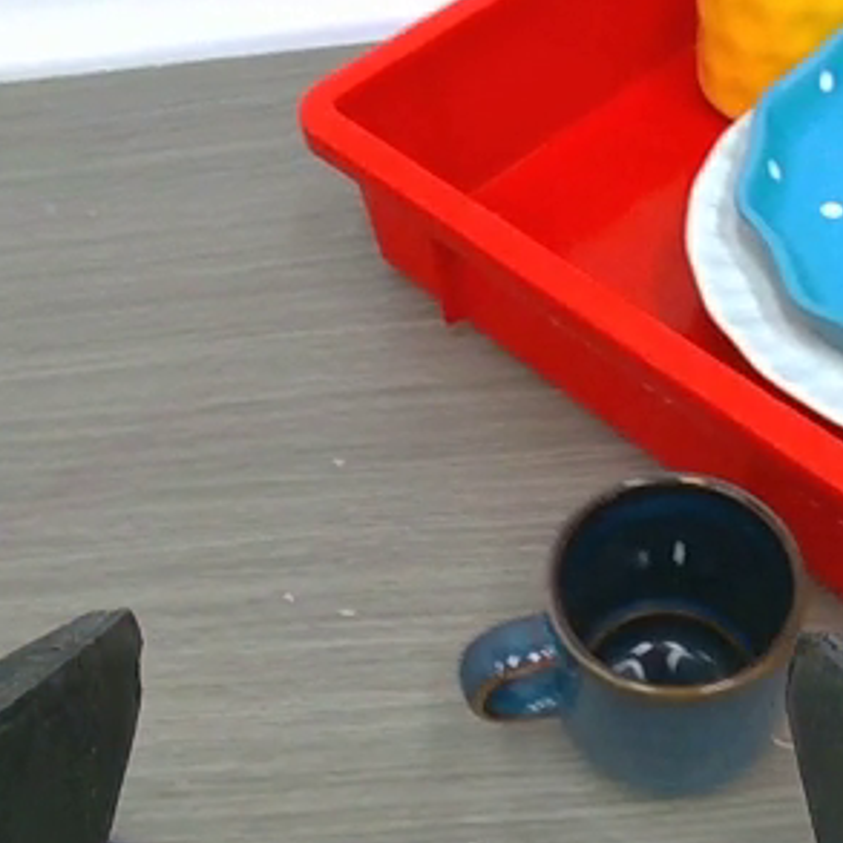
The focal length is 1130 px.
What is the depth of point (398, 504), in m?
0.40
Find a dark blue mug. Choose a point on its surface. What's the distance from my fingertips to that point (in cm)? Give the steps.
Where the fingertips would meet: at (457, 652), depth ≈ 14.9 cm
Dark blue mug: at (663, 640), depth ≈ 33.9 cm
Ahead = object depth - fingertip depth = 33.9 - 14.9 = 19.0 cm
Right of the fingertips ≈ 5.8 cm
Down from the fingertips ≈ 1.9 cm
Straight-line distance = √(ahead² + right² + down²) = √(19.0² + 5.8² + 1.9²) = 20.0 cm
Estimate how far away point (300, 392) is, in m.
0.43
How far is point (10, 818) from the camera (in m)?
0.11
